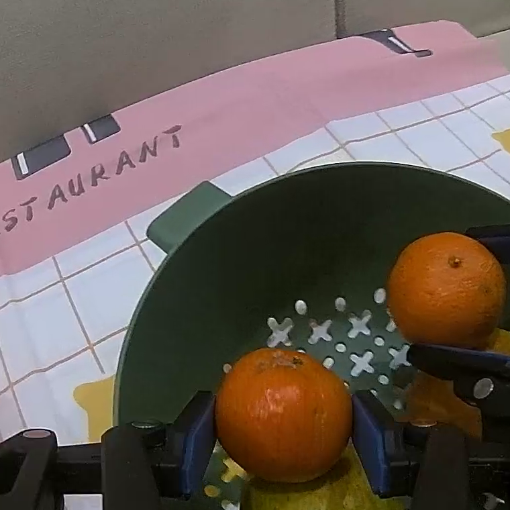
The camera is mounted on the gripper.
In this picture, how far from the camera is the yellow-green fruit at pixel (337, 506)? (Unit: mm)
Depth: 150 mm.
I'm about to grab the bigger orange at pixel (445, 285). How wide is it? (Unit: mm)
roughly 45 mm
